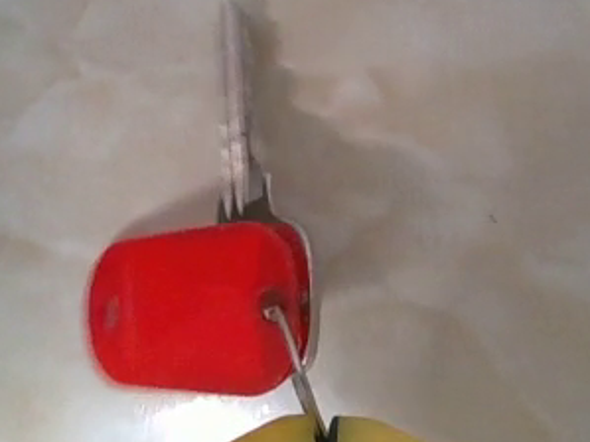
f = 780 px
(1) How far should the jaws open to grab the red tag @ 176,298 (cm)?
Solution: 2.1 centimetres
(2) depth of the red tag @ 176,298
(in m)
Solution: 0.103 metres
